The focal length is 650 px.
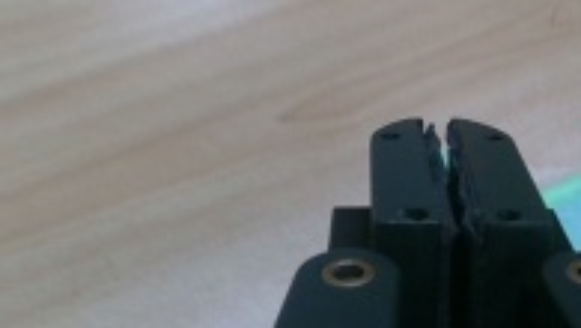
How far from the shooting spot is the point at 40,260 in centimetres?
20.3

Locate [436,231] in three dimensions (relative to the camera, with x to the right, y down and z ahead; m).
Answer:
(0.019, 0.009, 0.081)

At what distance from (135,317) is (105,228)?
0.101ft

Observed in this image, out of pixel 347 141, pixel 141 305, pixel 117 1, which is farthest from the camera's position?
pixel 117 1

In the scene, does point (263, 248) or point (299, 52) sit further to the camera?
point (299, 52)

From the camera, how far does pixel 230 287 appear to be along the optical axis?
7.86 inches

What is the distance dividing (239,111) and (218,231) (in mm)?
46

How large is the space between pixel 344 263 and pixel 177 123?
0.160 metres

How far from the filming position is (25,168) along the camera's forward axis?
0.719 feet

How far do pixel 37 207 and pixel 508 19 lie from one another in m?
0.189

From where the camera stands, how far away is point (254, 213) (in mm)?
213

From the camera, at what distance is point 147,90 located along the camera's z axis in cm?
23.6

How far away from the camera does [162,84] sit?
0.779ft

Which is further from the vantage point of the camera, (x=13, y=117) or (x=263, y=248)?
(x=13, y=117)

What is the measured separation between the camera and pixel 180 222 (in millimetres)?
210

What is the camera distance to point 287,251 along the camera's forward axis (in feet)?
0.675

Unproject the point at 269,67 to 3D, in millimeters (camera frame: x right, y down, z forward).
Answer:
(-7, -35, 243)

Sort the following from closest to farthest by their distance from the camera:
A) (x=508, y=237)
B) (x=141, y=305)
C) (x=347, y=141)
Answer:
(x=508, y=237) < (x=141, y=305) < (x=347, y=141)

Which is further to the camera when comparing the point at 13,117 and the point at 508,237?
the point at 13,117

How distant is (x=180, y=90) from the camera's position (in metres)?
0.236

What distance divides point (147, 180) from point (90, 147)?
22 mm

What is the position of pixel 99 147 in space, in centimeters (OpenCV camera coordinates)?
(-6.1, -0.5, 22.4)

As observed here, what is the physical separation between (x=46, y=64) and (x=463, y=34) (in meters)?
0.154
